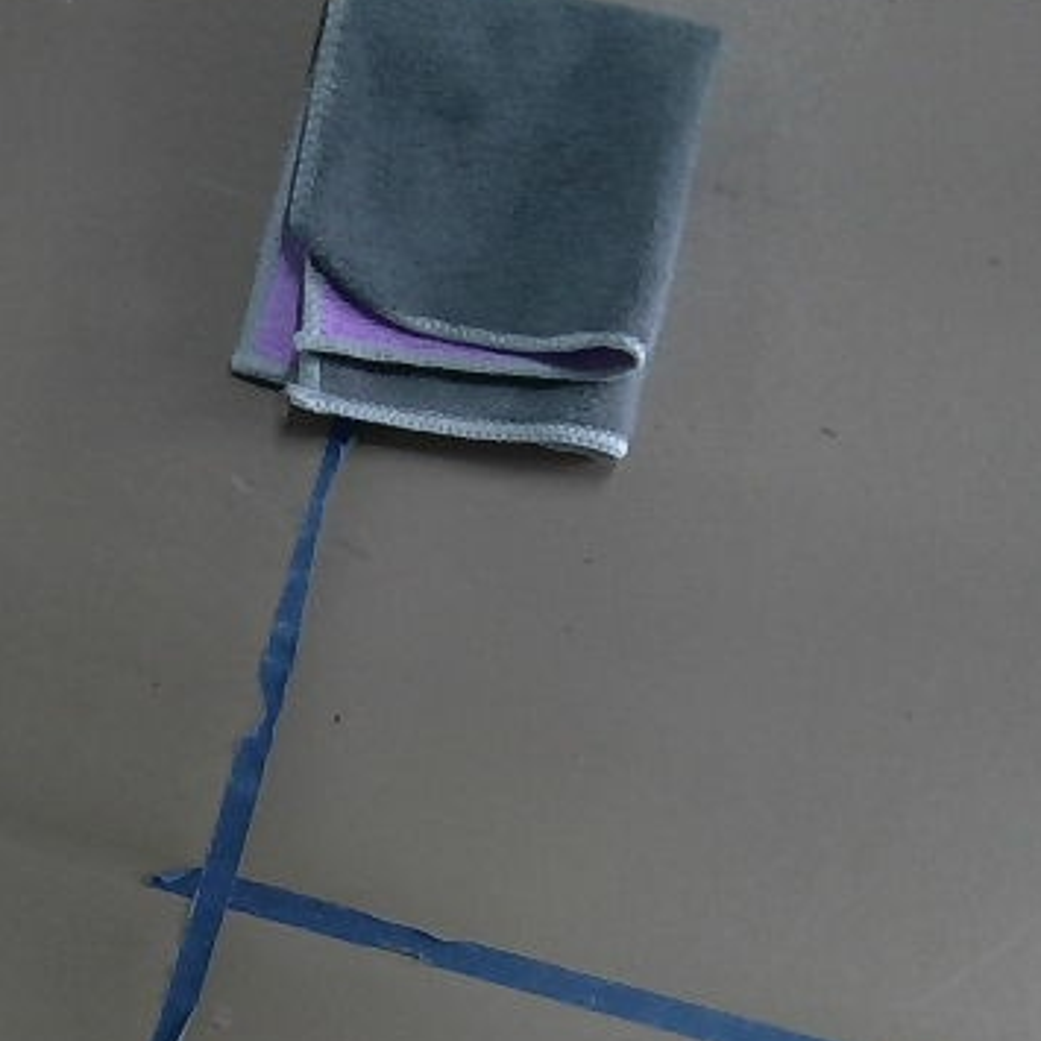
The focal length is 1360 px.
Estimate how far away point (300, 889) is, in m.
0.40
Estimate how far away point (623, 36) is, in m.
0.40
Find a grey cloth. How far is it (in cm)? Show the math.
Position in the image: (479, 218)
Edges: (292, 171), (677, 252)
Span in pixels = √((677 - 292)² + (252 - 171)²) = 393 px
Physical span ≈ 11.4 cm
Depth = focal length × physical span / span in pixels = 1360 × 11.4 / 393 = 39.5 cm
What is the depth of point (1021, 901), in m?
0.39
